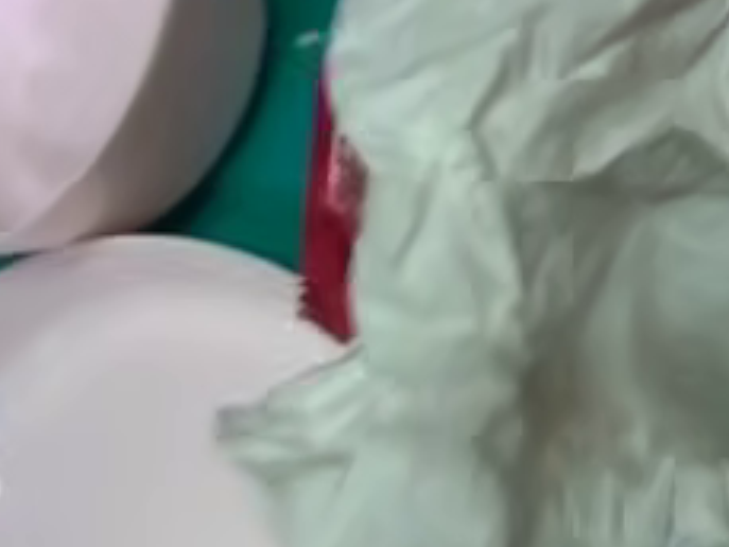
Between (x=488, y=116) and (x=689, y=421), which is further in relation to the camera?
(x=689, y=421)

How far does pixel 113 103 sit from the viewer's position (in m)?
0.26

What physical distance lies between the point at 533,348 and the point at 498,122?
3.4cm

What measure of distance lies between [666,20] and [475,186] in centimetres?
3.3

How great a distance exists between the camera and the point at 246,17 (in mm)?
228

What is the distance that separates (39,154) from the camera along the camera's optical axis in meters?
0.27

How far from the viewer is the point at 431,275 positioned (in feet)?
0.47

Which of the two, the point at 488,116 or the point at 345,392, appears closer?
the point at 488,116

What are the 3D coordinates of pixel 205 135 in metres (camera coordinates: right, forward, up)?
(-0.032, 0.231, 0.029)

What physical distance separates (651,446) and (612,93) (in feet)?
0.19

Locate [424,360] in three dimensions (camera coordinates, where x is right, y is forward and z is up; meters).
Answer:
(0.009, 0.147, -0.012)

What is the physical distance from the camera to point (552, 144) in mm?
137

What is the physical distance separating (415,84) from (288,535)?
3.13 inches

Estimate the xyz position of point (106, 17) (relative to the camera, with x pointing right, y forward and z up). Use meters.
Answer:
(-0.059, 0.267, 0.061)

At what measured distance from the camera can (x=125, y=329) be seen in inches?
9.86

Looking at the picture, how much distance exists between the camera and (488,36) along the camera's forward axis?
13.4cm

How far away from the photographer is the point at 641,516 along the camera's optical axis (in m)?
0.16

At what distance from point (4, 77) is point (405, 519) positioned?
0.17 meters

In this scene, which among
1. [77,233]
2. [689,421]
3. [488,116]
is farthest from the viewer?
[77,233]

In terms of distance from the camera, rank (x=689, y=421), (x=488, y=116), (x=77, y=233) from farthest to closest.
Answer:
(x=77, y=233) > (x=689, y=421) > (x=488, y=116)

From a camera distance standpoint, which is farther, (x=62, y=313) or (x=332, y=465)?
(x=62, y=313)

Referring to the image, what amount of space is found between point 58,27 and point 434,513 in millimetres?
172

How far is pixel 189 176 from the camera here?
0.24 m
